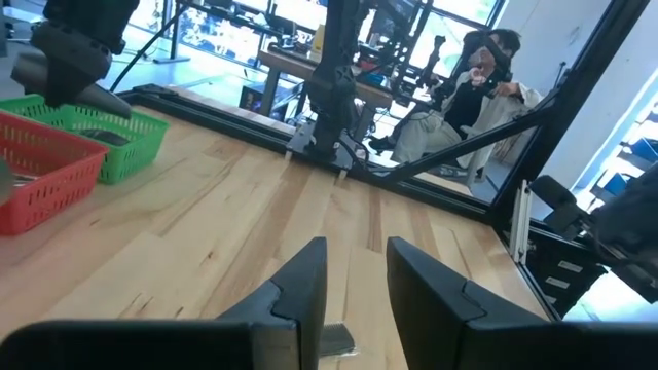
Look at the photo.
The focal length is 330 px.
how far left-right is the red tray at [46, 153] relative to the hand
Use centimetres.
left: 32.0 cm
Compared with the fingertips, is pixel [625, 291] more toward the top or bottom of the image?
bottom
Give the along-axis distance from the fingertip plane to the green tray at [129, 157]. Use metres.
around 0.287 m
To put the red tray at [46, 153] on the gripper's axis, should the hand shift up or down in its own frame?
down
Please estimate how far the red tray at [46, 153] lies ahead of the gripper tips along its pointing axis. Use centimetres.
around 25.1 cm
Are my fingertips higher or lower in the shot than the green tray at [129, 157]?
lower
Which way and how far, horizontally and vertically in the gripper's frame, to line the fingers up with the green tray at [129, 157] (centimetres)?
left: 25.3 cm, then down: 4.6 cm
